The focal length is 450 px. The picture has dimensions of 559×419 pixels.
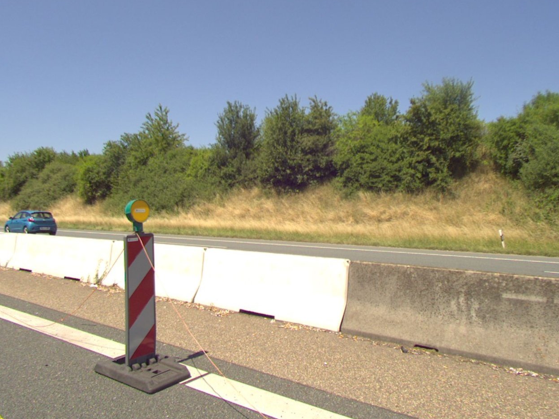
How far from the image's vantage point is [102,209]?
45.3 meters

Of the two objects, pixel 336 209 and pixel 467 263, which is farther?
pixel 336 209

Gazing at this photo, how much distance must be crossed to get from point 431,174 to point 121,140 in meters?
35.5

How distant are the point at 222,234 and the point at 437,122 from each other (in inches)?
611

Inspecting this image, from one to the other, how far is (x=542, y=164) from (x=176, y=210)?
27.1 m

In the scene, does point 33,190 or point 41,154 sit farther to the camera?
point 41,154

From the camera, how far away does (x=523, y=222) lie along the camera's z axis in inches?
884

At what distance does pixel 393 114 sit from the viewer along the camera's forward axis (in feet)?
122

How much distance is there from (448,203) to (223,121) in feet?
72.3

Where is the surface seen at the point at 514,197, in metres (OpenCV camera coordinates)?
(12.96, -0.65, 24.76)

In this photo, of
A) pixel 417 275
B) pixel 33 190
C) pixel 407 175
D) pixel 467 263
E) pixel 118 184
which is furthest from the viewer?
pixel 33 190

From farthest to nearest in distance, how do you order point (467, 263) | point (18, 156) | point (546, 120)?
point (18, 156) > point (546, 120) > point (467, 263)

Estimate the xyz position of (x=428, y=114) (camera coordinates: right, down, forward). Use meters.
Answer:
(9.77, -6.08, 29.36)

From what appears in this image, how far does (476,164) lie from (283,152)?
13755 mm

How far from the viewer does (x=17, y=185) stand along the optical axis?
2517 inches

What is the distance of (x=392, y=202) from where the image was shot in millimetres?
29187

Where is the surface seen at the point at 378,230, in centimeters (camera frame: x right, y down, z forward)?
(590, 119, 2667)

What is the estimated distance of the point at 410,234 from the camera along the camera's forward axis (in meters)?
23.4

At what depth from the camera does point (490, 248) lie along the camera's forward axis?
19.7 metres

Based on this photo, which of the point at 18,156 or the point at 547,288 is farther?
the point at 18,156

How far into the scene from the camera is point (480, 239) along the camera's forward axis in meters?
20.2

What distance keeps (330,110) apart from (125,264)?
3004 cm

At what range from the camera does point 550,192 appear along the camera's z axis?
22876mm
